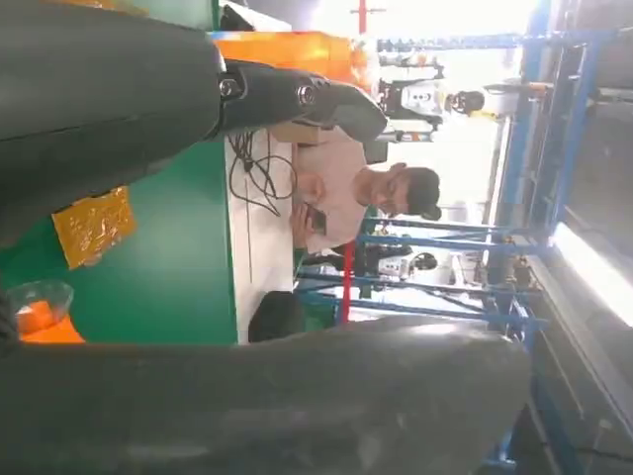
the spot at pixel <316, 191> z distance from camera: 1.57 m
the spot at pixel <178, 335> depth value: 0.72 m
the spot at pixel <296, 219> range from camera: 1.48 m
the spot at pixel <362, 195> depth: 1.62 m
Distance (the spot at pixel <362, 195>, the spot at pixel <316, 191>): 0.18 m
